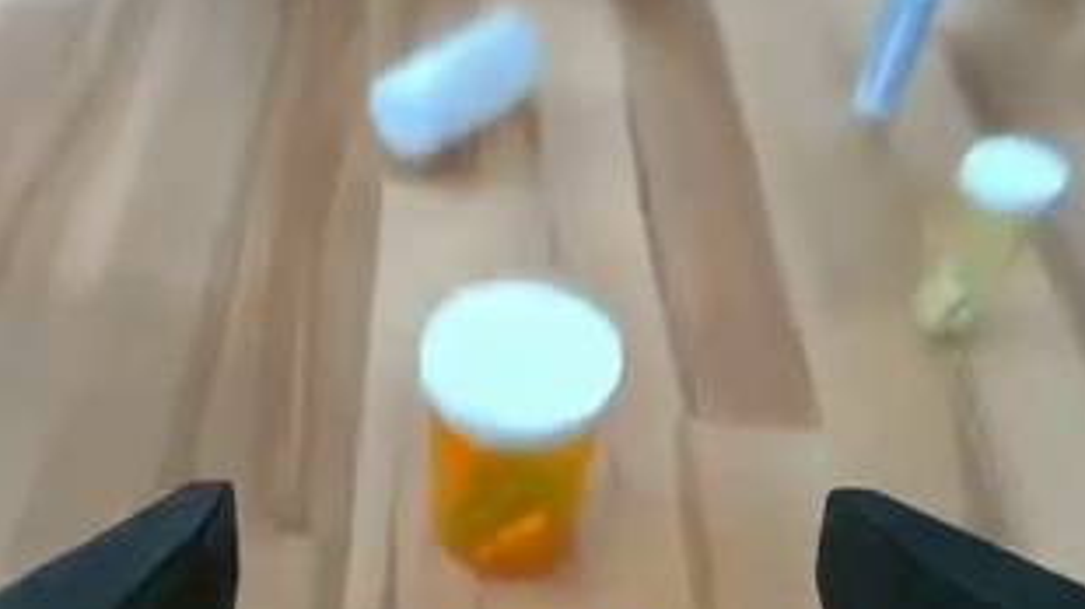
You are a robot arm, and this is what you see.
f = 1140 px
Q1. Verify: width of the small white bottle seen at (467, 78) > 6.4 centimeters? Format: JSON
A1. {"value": false}

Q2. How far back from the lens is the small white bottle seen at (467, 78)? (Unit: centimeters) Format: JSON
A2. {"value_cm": 40.1}

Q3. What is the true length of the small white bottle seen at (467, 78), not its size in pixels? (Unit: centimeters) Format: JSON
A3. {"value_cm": 6.9}

